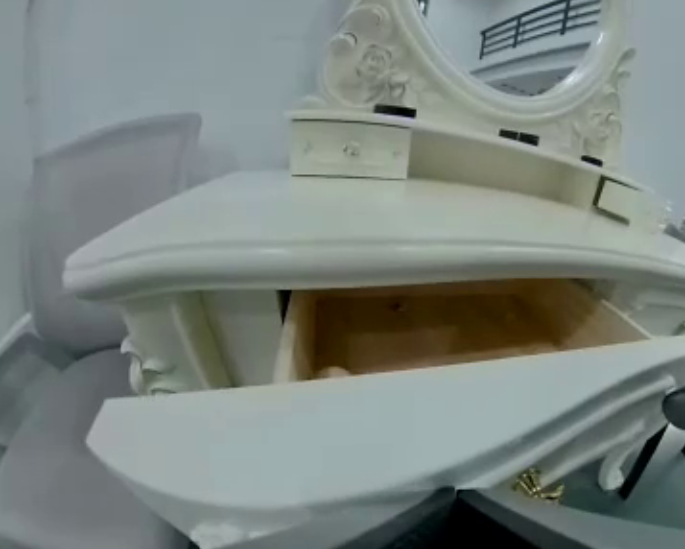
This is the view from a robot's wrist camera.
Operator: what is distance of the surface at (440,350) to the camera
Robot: 280 mm
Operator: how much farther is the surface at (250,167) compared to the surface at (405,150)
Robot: 149 mm
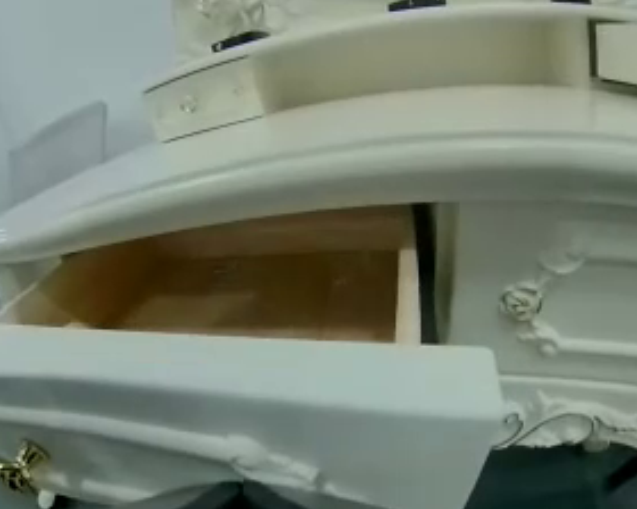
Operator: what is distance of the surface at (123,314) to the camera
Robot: 323 mm
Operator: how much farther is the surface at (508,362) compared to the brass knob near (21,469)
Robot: 104 mm
